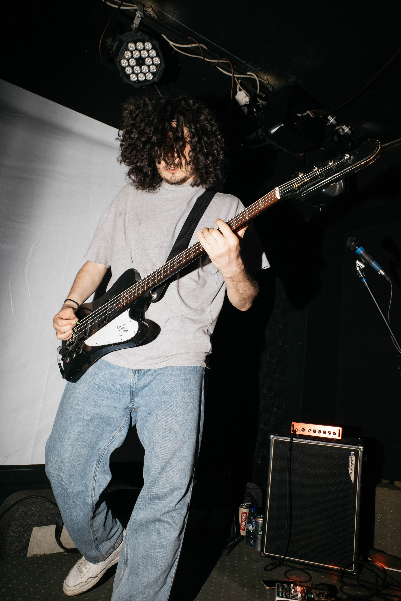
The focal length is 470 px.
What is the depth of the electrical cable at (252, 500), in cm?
286.0
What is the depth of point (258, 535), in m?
2.554
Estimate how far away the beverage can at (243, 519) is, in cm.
278.9
